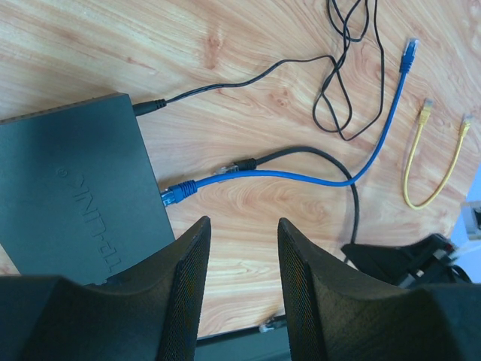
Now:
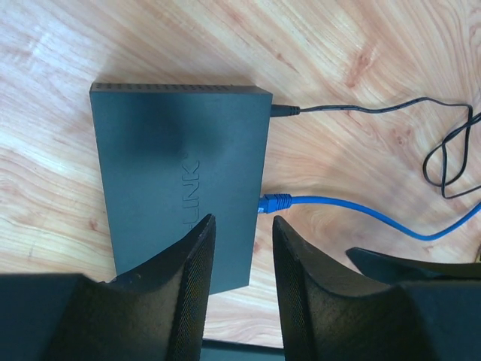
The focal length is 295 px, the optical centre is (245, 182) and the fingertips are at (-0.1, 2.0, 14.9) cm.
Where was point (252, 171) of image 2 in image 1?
[140, 170]
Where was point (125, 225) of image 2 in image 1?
[28, 256]
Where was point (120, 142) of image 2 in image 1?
out of view
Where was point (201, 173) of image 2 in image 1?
[89, 184]
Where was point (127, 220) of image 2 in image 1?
[29, 252]
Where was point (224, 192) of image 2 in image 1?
[121, 195]
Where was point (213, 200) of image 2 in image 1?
[114, 206]
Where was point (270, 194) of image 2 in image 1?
[175, 185]
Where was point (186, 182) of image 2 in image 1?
[78, 197]
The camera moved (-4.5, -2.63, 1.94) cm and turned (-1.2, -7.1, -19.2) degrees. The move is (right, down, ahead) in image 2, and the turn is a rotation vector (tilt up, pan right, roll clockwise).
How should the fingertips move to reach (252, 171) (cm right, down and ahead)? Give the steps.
Same point in image 1: (140, 170)
Lens distortion: small
Corrected for the turn = (140, 170) rotated by (1.2, 7.1, 19.2) degrees = (189, 138)
Disparity in x = 189 - 252 = -63 px
Pixels from centre = 189 - 245 = -56 px
Depth = (focal length · move right - pixels from centre · move ahead) / disparity = (295 · (-4.5) - (-56) · 1.94) / (-63) = (-1327.5 - (-108.64)) / (-63) = -1218.86 / (-63) = 19.3 cm
Right of the camera = (x - centre x) · depth / focal length = (252 - 245) · 19.3 / 295 = 0.5 cm
Down from the camera = (y - centre y) · depth / focal length = (171 - 182) · 19.3 / 295 = -0.7 cm
From the fingertips = (right, down, depth) - fingertips = (0.5, -0.7, 19.3) - (-0.1, 2.0, 14.9) = (0.6, -2.7, 4.4) cm
Between the fingers? no
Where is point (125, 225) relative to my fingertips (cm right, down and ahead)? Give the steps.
Same point in image 1: (28, 256)
Lens distortion: small
Corrected for the turn = (28, 256) rotated by (1.2, 7.1, 19.2) degrees = (70, 181)
Disparity in x = 70 - 125 = -55 px
Pixels from centre = 70 - 245 = -175 px
Depth = (focal length · move right - pixels from centre · move ahead) / disparity = (295 · (-4.5) - (-175) · 1.94) / (-55) = (-1327.5 - (-339.5)) / (-55) = -988 / (-55) = 18.0 cm
Right of the camera = (x - centre x) · depth / focal length = (125 - 245) · 18.0 / 295 = -7.3 cm
Down from the camera = (y - centre y) · depth / focal length = (225 - 182) · 18.0 / 295 = 2.6 cm
From the fingertips = (right, down, depth) - fingertips = (-7.3, 2.6, 18.0) - (-0.1, 2.0, 14.9) = (-7.2, 0.6, 3.1) cm
Between the fingers? no
